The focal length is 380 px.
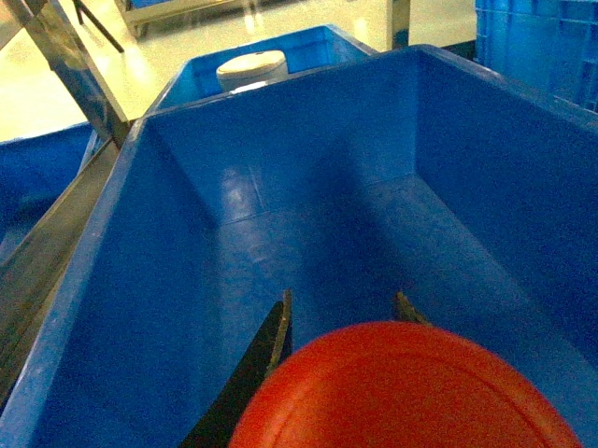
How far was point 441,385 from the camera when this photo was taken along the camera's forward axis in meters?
0.071

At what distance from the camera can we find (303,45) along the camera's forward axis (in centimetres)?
81.7

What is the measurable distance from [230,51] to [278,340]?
86.1 cm

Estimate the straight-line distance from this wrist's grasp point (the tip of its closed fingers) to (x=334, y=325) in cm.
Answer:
28.7

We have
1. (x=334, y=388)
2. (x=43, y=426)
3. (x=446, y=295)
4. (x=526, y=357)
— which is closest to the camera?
(x=334, y=388)

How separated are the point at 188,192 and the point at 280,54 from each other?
0.445m

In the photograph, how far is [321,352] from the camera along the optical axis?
0.067m

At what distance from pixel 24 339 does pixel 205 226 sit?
0.857ft

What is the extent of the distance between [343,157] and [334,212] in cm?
7.5

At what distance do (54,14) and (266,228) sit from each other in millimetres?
592

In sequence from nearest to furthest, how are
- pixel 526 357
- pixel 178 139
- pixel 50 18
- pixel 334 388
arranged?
pixel 334 388
pixel 526 357
pixel 178 139
pixel 50 18

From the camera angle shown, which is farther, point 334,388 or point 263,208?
point 263,208

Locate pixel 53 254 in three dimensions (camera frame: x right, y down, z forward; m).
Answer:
(-0.393, 0.033, 0.571)

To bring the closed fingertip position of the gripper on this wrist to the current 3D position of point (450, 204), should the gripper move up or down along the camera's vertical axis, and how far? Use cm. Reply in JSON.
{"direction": "up", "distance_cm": 5.7}

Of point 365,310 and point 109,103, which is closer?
point 365,310

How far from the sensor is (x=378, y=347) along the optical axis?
0.216 feet

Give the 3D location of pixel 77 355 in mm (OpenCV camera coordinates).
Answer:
(-118, 62, 188)

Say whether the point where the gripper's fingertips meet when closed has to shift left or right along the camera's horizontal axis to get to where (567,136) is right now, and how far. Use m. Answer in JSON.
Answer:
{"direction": "right", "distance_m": 0.167}

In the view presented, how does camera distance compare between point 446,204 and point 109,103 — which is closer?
point 446,204

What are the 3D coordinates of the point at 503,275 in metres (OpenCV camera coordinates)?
(0.192, 0.043, 0.378)

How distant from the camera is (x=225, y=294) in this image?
431mm

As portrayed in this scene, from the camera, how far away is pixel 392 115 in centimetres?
48.1

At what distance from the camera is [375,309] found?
38.2 centimetres

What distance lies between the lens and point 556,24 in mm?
611

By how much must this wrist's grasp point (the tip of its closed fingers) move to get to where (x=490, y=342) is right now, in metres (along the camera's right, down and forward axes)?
(0.148, 0.074, 0.231)

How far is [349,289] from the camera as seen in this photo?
0.407m

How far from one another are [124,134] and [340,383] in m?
0.928
